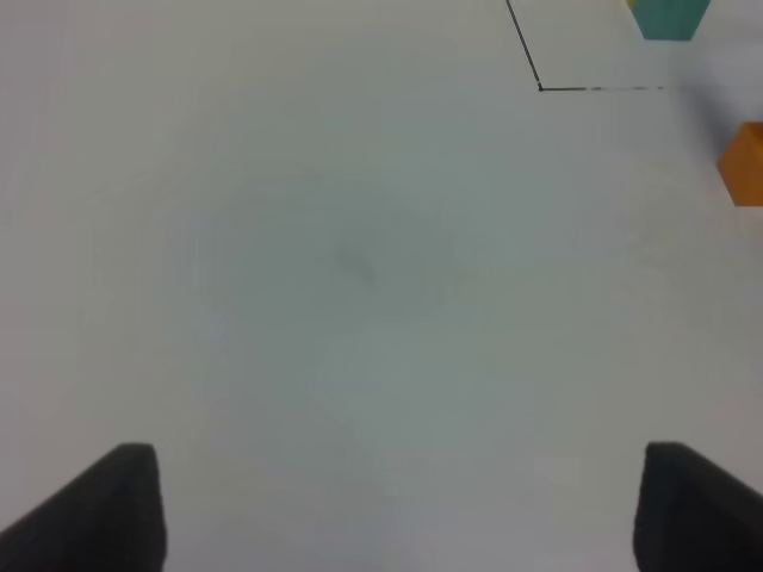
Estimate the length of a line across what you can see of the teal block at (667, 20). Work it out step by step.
True size ≈ 5.0 cm
Endpoints: (636, 20), (701, 20)
Size in pixels = 701 − 636 = 65 px
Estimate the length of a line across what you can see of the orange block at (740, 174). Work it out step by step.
True size ≈ 5.1 cm
Endpoints: (740, 128), (740, 205)
Size in pixels = 205 − 128 = 77 px
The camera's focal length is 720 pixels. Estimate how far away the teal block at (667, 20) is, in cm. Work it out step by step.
Distance from the camera = focal length × true size ÷ size in pixels = 720 × 5.0 ÷ 65 = 55.4 cm
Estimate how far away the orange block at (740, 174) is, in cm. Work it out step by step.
Distance from the camera = focal length × true size ÷ size in pixels = 720 × 5.1 ÷ 77 = 47.7 cm
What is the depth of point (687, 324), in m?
0.429
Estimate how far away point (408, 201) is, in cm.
46.3
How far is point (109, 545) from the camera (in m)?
0.100
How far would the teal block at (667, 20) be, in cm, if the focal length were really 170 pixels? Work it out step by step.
Distance from the camera = focal length × true size ÷ size in pixels = 170 × 5.0 ÷ 65 = 13.1 cm
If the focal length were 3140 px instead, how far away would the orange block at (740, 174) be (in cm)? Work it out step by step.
Distance from the camera = focal length × true size ÷ size in pixels = 3140 × 5.1 ÷ 77 = 208.0 cm
